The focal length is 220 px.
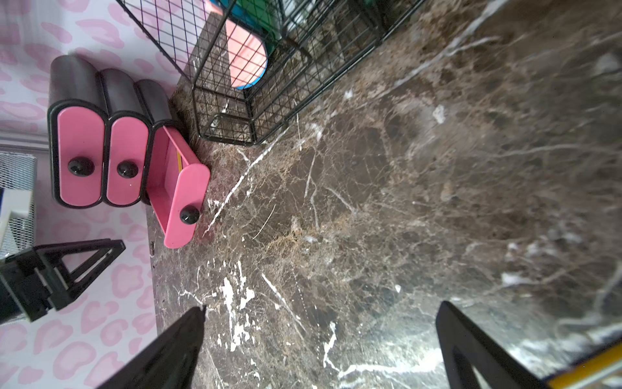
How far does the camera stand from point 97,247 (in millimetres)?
297

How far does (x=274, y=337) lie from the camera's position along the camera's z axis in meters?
0.27

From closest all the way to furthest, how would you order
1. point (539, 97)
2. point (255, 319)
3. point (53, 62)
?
point (539, 97)
point (255, 319)
point (53, 62)

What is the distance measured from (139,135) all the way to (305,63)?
1.128 ft

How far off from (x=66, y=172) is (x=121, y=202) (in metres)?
0.10

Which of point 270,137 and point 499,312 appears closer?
point 499,312

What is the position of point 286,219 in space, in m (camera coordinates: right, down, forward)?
(-0.024, 0.026, 0.250)

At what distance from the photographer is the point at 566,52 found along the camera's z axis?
10.9 cm

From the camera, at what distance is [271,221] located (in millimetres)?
268

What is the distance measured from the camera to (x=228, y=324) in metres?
0.35

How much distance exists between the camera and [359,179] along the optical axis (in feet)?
0.61

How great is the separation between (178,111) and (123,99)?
10.9cm

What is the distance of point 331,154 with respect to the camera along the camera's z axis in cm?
20.7

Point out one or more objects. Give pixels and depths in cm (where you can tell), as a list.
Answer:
- drawer [178,202]: 37.1 cm
- pink folder [247,56]
- brown marble table [404,202]: 16.3 cm
- yellow strip [585,371]
- black cabinet [77,81]: 35.7 cm
- black wire rack [235,111]

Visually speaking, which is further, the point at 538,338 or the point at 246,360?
the point at 246,360

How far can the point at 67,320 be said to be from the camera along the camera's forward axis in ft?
1.82

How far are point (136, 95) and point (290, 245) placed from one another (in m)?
0.44

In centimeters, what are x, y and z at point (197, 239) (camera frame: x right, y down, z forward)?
(-21.4, 8.0, 42.4)
